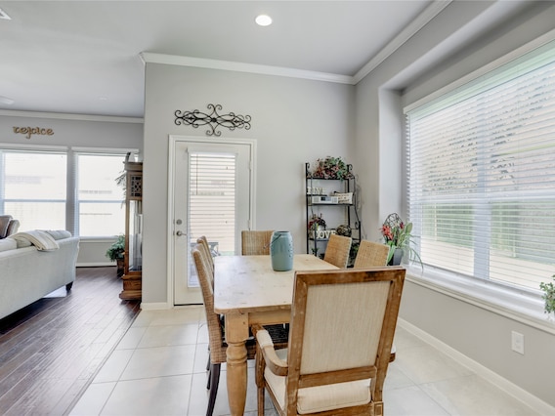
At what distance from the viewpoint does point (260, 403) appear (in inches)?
55.6

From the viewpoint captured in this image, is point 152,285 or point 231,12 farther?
point 152,285

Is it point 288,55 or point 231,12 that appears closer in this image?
point 231,12

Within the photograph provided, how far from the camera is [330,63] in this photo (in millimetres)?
3648

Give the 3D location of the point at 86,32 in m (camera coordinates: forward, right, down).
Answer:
(3.12, -1.94, -1.79)

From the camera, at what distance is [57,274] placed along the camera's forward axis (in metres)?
3.89

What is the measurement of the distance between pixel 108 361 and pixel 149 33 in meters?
3.07

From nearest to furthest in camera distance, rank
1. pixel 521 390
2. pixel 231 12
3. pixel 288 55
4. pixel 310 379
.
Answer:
pixel 310 379 → pixel 521 390 → pixel 231 12 → pixel 288 55

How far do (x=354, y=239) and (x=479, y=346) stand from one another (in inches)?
75.6

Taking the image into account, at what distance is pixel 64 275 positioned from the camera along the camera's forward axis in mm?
4075

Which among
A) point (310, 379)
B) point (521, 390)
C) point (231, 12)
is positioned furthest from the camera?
point (231, 12)

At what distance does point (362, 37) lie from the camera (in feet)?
10.1

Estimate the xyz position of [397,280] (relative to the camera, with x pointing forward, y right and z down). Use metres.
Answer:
(1.08, 0.44, 0.27)

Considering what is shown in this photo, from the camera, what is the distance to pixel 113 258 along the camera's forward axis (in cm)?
539

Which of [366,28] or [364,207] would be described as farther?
[364,207]

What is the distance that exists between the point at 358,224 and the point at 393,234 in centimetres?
82

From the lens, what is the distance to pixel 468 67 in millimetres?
2491

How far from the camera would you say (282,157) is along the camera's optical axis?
3856 millimetres

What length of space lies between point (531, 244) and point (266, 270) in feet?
6.07

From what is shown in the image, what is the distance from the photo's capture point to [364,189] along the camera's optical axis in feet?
12.3

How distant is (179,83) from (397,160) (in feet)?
9.03

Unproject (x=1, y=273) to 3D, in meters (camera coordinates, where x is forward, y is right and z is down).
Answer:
(2.85, -2.53, 0.61)

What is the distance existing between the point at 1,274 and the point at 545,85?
464cm
